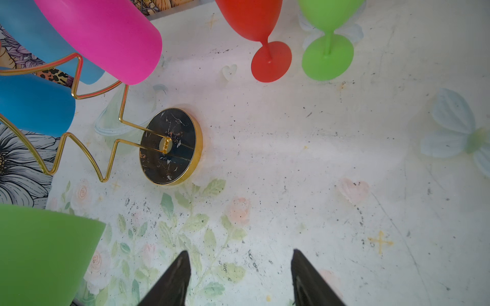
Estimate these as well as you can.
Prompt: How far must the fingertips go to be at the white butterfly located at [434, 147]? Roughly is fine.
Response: approx. 28 centimeters

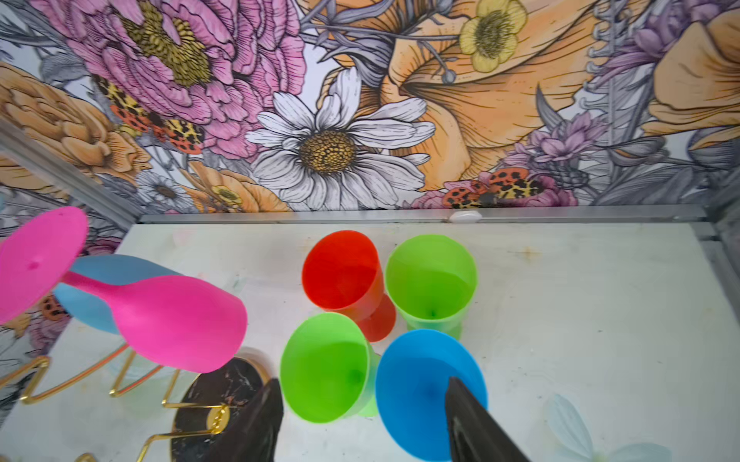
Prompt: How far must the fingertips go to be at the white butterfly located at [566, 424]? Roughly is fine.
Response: approx. 33 centimeters

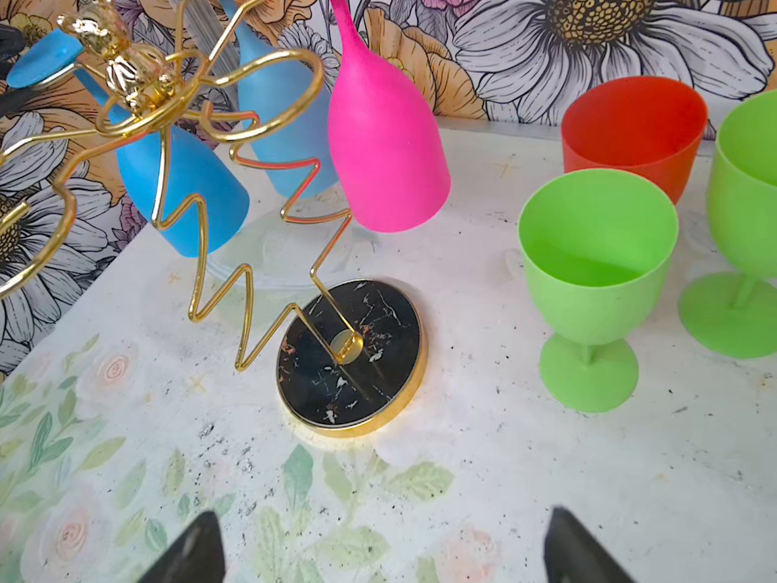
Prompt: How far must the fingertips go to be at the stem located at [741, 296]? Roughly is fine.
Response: approx. 38 centimeters

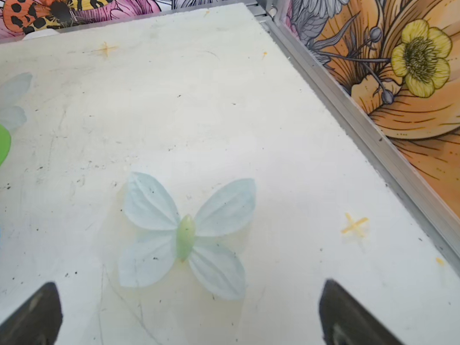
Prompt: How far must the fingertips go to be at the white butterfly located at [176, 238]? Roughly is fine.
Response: approx. 12 centimeters

